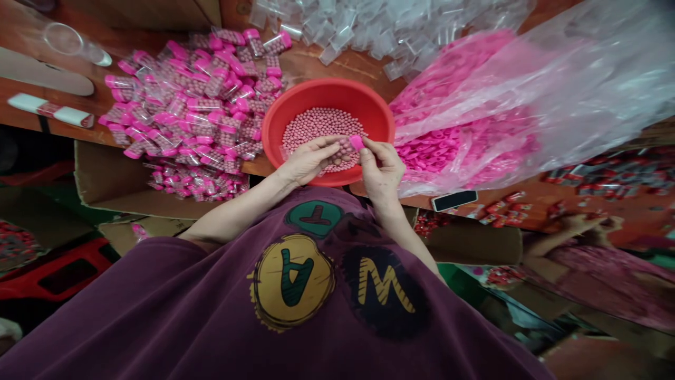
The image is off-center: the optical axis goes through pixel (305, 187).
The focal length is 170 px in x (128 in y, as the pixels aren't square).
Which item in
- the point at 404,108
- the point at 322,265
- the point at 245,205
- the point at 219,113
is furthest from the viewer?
the point at 404,108

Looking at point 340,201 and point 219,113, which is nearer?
point 340,201

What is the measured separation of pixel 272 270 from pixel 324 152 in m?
0.23

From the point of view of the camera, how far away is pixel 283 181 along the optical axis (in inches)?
11.15

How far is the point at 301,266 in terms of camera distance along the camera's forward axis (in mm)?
163

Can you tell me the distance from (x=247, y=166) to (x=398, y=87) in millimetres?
545

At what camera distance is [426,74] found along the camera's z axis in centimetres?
42.6

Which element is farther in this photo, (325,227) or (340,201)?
(340,201)

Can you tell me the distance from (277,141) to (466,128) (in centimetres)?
52.4

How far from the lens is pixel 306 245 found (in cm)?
17.8

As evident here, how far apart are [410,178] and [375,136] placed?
244 millimetres

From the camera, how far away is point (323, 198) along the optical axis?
0.28 m

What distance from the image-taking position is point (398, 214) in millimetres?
281

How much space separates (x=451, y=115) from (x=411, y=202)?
400 mm

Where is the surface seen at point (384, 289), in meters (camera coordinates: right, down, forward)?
(0.072, 0.124, 0.152)

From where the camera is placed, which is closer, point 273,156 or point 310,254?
point 310,254

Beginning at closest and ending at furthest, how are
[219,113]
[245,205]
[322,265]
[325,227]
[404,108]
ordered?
[322,265], [325,227], [245,205], [219,113], [404,108]

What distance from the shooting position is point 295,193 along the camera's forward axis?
14.46 inches

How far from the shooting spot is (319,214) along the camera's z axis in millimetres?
225

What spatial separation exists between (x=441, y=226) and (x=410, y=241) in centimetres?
108.1

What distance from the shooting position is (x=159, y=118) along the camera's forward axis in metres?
0.41

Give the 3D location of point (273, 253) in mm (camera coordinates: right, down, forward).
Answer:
(-30, 81, 153)

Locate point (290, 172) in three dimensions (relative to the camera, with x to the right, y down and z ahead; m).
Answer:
(-0.026, -0.033, 0.272)
